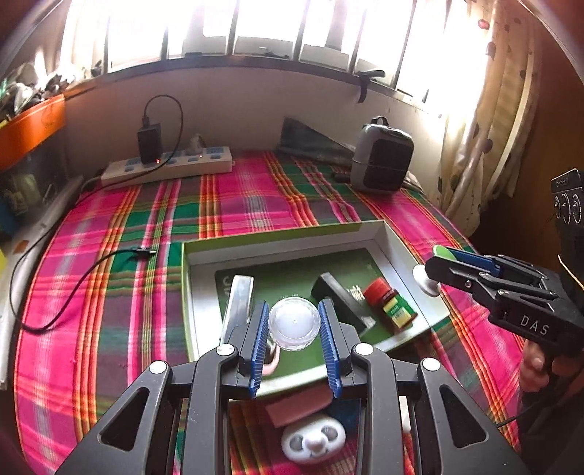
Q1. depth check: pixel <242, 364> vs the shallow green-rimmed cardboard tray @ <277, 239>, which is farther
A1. The shallow green-rimmed cardboard tray @ <277, 239>.

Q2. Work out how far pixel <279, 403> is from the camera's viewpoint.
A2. Around 12.9 cm.

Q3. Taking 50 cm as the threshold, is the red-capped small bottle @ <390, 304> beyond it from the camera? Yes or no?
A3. No.

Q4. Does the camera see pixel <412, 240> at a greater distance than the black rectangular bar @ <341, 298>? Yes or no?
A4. Yes.

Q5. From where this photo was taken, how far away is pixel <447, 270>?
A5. Around 13.4 cm.

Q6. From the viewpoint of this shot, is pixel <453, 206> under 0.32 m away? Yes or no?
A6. No.

